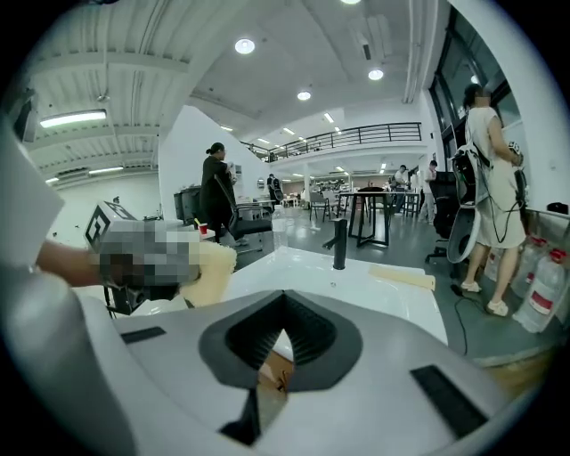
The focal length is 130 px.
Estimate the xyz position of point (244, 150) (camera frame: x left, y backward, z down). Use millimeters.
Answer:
(1442, -4324, -2597)

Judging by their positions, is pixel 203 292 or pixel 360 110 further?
pixel 360 110

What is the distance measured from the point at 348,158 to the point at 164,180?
6.39 metres

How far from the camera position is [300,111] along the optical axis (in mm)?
5500

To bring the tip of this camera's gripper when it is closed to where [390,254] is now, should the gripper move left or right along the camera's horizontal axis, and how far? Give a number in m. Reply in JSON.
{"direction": "right", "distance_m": 1.352}

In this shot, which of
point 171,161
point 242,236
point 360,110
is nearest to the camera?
point 242,236

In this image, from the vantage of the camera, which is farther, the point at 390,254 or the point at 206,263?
the point at 390,254

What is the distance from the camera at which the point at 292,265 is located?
20.37 inches

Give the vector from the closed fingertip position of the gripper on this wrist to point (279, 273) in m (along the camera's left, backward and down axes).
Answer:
(0.014, -0.367, 0.130)

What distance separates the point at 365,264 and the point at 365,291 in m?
0.12

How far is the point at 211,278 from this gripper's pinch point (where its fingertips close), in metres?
0.11

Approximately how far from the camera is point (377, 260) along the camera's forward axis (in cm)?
133.9

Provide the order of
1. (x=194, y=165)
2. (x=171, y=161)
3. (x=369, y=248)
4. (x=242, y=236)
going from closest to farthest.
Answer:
(x=242, y=236) → (x=369, y=248) → (x=171, y=161) → (x=194, y=165)

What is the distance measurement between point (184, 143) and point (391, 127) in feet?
23.30

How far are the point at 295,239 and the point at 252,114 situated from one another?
773.1 centimetres

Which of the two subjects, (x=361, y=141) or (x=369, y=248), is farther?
(x=361, y=141)

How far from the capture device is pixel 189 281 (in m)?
0.15

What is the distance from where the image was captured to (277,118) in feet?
20.25

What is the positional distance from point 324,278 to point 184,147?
3877 mm

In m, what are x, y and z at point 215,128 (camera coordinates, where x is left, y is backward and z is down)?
(2.110, -3.325, -2.913)

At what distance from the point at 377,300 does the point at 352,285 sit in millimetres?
94

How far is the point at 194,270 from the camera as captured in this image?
15.3 cm

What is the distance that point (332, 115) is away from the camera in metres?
5.14

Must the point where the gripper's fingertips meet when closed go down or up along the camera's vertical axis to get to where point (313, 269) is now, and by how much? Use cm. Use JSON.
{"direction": "down", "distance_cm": 11.7}

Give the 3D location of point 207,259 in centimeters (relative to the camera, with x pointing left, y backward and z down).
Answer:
(10.2, -15.8, 4.7)

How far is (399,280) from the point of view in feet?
1.05

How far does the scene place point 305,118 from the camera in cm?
580.9
